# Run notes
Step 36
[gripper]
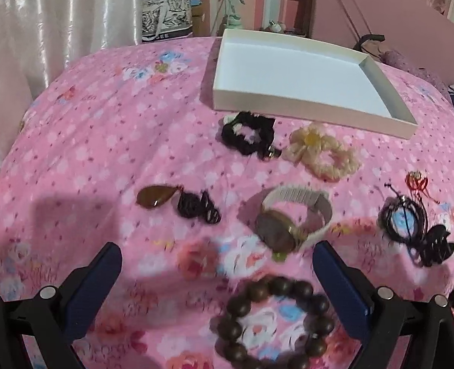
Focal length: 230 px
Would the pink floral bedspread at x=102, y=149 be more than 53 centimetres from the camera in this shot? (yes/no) no
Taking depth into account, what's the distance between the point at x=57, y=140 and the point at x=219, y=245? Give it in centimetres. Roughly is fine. ~26 centimetres
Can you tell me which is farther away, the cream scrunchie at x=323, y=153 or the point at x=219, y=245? the cream scrunchie at x=323, y=153
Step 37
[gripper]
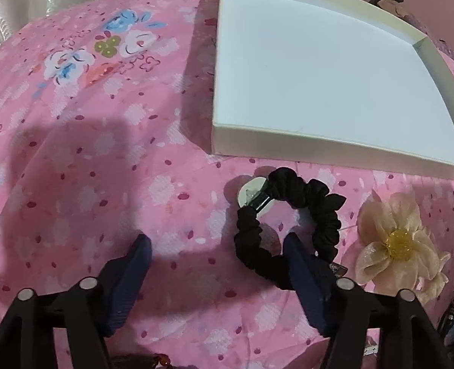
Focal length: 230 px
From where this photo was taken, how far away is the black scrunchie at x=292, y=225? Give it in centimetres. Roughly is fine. ~13 centimetres
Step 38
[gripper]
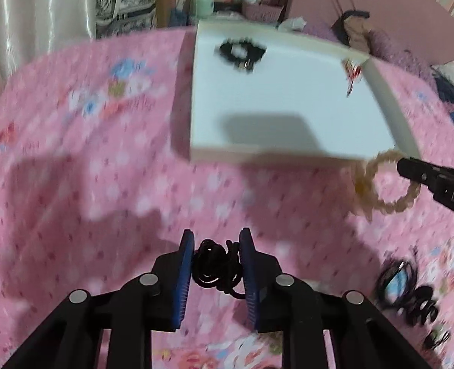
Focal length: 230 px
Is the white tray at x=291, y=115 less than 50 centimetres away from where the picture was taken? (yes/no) yes
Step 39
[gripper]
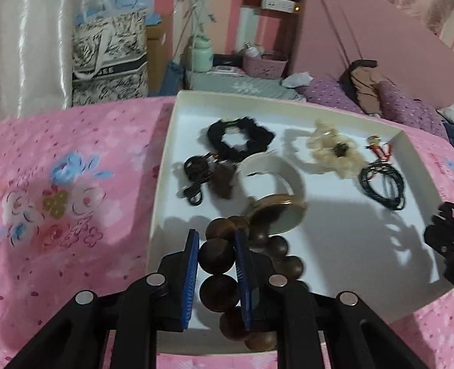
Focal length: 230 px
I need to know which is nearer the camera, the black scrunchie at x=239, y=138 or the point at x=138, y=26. the black scrunchie at x=239, y=138
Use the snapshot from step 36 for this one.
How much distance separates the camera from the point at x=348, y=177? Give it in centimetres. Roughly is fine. ~25 centimetres
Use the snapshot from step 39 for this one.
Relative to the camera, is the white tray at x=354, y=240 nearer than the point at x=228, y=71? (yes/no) yes
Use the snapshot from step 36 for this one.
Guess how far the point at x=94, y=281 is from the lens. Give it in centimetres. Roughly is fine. ~8 centimetres
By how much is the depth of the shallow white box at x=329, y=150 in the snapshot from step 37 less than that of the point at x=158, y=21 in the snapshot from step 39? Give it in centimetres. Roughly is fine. 51 centimetres
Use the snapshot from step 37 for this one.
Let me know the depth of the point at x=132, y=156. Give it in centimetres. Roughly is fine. ~13 centimetres
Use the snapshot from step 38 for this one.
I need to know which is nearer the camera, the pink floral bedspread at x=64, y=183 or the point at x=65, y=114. the pink floral bedspread at x=64, y=183
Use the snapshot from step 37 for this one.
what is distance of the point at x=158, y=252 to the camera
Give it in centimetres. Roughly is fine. ~12 centimetres
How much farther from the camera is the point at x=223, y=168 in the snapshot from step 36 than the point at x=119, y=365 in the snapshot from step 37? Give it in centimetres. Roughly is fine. 16 centimetres
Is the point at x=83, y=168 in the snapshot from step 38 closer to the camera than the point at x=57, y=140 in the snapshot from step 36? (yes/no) yes
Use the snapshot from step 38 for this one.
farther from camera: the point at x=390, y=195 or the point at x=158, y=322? the point at x=390, y=195
